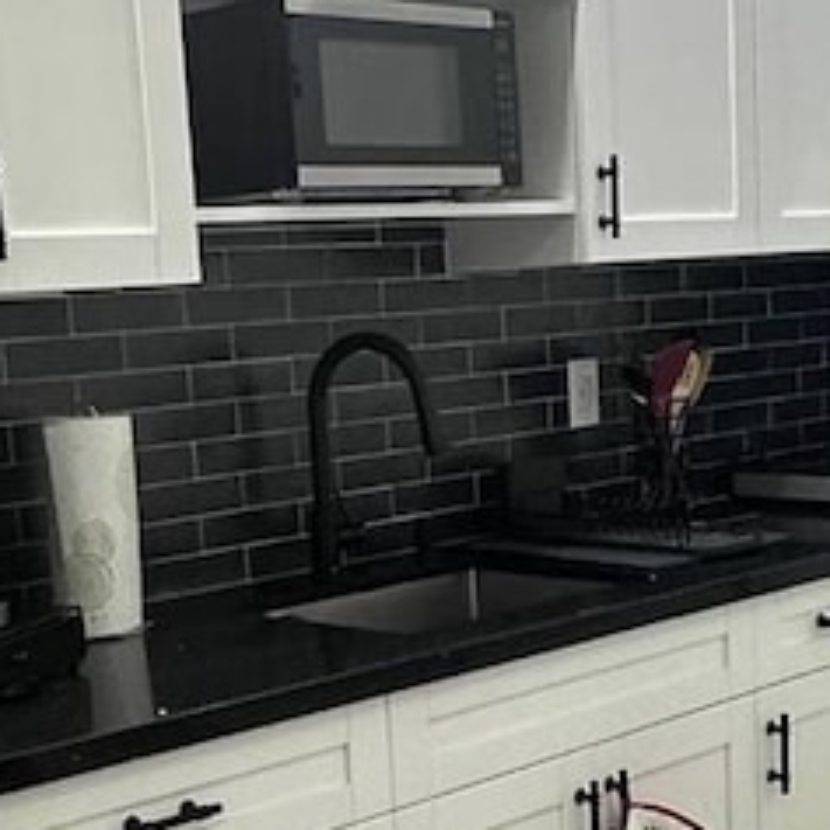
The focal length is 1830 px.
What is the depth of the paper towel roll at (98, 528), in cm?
247.9
